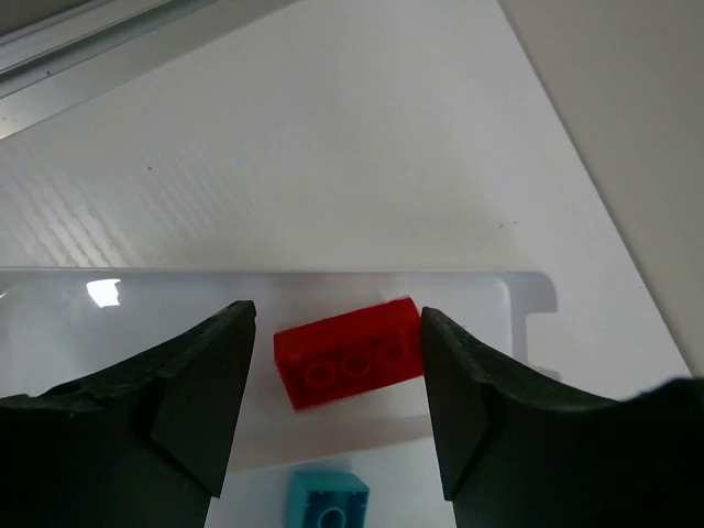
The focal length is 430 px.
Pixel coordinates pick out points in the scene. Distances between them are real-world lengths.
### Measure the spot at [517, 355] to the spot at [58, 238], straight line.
~241 mm.

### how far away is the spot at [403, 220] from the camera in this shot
~241 mm.

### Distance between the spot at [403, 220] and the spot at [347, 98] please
~73 mm.

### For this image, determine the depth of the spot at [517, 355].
~256 mm.

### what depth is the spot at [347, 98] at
~233 mm.

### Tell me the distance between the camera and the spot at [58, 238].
~172 mm.

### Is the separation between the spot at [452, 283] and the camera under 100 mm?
No.

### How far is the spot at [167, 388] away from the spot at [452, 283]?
~187 mm.

